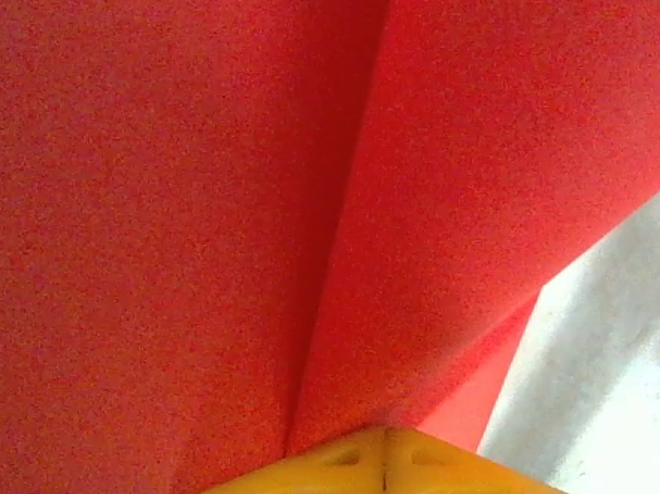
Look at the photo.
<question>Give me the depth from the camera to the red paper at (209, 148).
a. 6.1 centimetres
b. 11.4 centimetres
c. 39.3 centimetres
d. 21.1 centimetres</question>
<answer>a</answer>
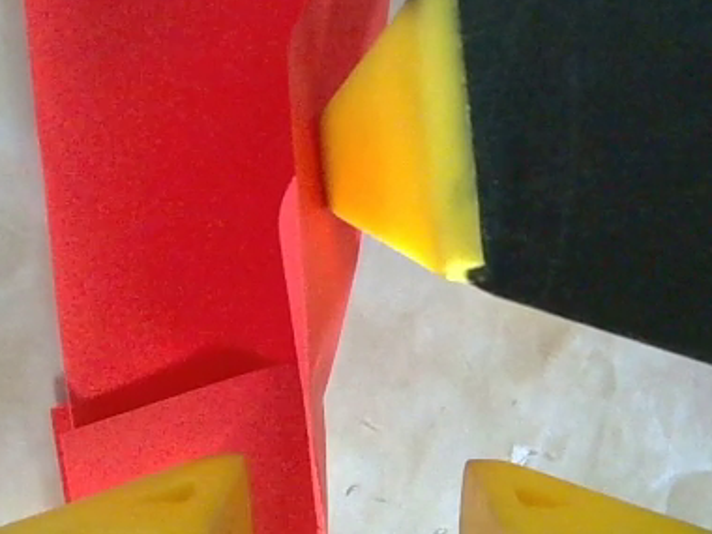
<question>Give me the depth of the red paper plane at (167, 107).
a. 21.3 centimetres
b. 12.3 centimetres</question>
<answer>b</answer>
